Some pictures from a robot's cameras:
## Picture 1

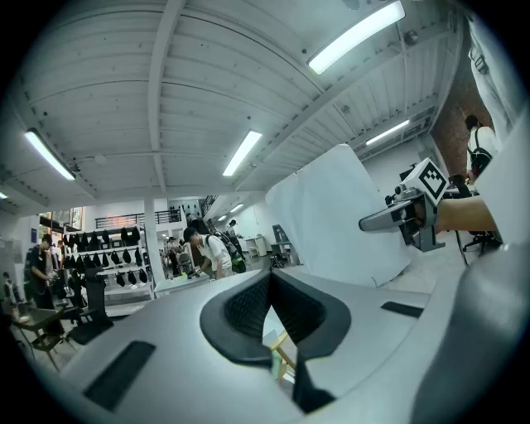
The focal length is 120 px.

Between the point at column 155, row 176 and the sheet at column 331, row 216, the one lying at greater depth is the point at column 155, row 176.
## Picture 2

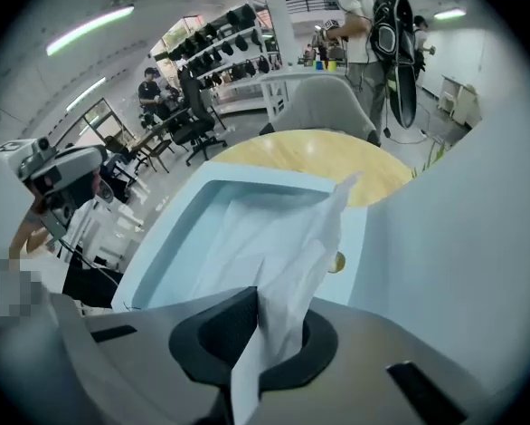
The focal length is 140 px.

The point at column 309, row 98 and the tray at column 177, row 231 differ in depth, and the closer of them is the tray at column 177, row 231.
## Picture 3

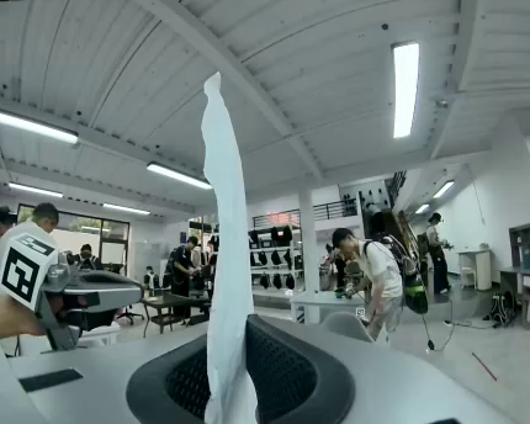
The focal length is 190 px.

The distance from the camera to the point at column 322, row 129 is 2.35 metres.
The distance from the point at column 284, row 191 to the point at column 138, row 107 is 2.86 metres.
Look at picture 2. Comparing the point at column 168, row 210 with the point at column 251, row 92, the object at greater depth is the point at column 251, row 92.
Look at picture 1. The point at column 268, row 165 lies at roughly 3.16 metres from the camera.
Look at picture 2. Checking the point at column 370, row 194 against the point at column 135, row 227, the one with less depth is the point at column 370, row 194.
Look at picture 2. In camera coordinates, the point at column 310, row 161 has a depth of 0.27 metres.
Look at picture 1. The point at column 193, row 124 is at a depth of 1.41 metres.
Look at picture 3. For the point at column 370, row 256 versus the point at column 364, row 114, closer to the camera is the point at column 370, row 256.
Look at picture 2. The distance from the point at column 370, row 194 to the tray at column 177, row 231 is 0.32 metres.
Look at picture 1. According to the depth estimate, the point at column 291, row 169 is 3.72 metres from the camera.
